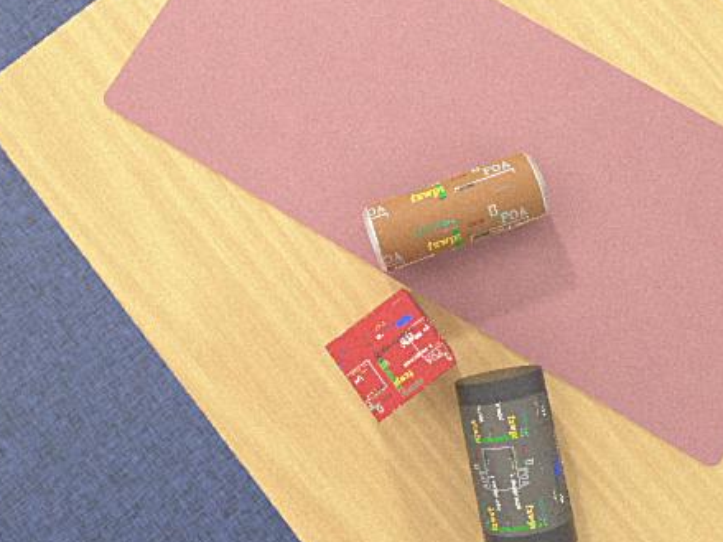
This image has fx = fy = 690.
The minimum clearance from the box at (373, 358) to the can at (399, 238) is 1.7 centimetres.
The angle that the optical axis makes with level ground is 84 degrees.
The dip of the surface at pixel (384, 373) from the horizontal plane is 0 degrees.
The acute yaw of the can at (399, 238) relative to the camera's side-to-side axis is 19 degrees.
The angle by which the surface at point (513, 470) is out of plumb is 81 degrees.
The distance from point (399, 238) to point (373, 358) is 11.0 centimetres.
